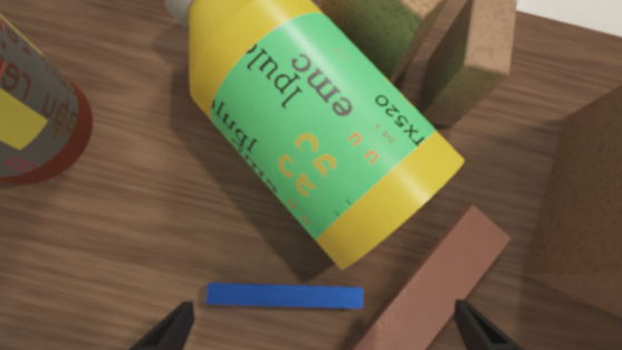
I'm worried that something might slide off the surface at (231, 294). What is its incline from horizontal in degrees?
0

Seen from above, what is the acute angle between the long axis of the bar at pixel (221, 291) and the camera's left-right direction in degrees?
2

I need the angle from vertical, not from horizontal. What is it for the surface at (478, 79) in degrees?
0

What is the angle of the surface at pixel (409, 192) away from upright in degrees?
85

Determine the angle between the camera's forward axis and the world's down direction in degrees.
14

